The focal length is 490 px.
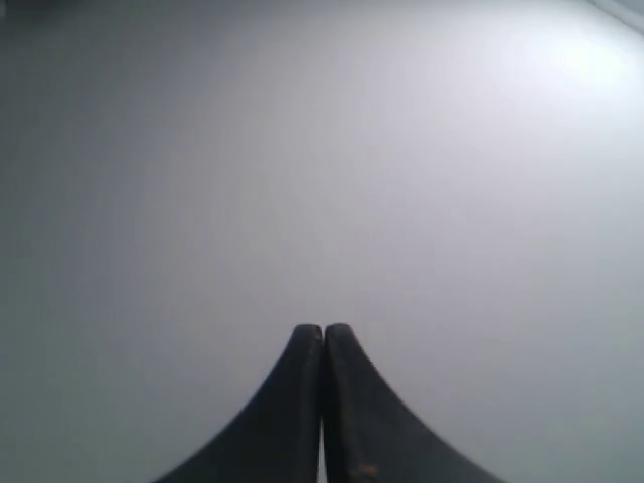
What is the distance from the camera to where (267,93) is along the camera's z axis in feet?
1.887

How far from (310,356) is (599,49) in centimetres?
74.5

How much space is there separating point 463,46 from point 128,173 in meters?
0.444

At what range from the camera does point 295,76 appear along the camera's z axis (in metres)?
0.591

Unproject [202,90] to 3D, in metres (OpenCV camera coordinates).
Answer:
(-0.133, -0.152, 0.563)

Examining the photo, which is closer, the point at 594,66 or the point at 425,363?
the point at 425,363

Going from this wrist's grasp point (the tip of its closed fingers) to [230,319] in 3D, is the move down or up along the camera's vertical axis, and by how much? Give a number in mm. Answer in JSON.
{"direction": "down", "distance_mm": 56}

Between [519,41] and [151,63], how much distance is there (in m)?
0.472

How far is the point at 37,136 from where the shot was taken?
1.673 feet

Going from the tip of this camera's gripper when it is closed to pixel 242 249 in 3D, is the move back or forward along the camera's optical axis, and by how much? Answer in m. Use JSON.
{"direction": "forward", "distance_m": 0.371}

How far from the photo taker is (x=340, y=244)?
51.1 cm

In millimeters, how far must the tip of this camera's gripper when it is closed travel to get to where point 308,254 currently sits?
380

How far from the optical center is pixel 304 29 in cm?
62.3

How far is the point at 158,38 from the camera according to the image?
0.584 metres

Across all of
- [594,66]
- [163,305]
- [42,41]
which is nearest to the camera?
[163,305]

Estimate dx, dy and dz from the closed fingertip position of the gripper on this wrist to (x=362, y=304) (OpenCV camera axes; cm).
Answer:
(4.2, 4.6, 36.7)

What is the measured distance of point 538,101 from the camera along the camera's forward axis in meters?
0.628

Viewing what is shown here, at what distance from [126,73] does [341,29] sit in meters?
0.267

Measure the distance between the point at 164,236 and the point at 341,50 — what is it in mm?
318

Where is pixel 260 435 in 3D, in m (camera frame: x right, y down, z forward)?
(-0.009, 0.030, 0.072)

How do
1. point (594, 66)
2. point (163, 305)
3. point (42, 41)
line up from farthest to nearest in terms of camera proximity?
1. point (594, 66)
2. point (42, 41)
3. point (163, 305)

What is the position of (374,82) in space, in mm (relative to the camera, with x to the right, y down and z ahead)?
(66, -174, 605)

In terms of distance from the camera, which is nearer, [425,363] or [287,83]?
[425,363]

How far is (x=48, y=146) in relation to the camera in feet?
1.665

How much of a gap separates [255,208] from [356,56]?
9.68 inches

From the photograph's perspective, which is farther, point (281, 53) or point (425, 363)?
point (281, 53)

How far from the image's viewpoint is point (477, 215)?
547mm
